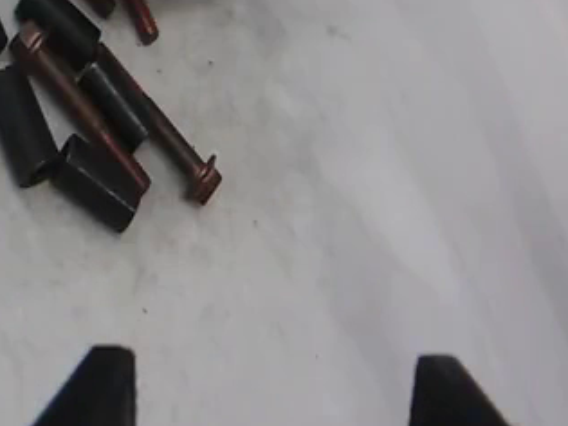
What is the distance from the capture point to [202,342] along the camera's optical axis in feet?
1.002

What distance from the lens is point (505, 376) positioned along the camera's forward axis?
0.409m

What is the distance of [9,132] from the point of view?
273 mm

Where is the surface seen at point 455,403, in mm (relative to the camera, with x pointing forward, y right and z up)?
(105, 20, -22)

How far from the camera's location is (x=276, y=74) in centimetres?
39.3

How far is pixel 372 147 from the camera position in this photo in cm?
41.8

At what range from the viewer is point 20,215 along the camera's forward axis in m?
0.282

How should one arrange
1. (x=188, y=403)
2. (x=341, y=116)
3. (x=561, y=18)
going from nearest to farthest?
(x=188, y=403), (x=341, y=116), (x=561, y=18)

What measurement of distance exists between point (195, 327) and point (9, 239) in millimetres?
70

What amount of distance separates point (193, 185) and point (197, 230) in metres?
0.017

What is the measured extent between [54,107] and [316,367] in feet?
0.440

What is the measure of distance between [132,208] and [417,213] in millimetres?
171

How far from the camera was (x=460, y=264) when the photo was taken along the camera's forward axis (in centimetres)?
42.5

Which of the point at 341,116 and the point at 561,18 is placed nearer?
the point at 341,116

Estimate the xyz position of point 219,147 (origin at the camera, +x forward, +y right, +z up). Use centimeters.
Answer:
(34.9, -2.6, 2.6)

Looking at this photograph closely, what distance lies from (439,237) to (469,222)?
0.030 m

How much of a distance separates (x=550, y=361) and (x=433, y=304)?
0.080m

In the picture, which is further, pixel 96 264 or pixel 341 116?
pixel 341 116

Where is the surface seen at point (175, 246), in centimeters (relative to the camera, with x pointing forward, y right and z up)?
(31.5, -3.8, -1.2)

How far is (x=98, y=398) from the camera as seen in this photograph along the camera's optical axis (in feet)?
0.336

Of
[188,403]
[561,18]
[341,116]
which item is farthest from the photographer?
[561,18]

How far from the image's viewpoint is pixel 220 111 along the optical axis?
358 mm

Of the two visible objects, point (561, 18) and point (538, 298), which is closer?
point (538, 298)
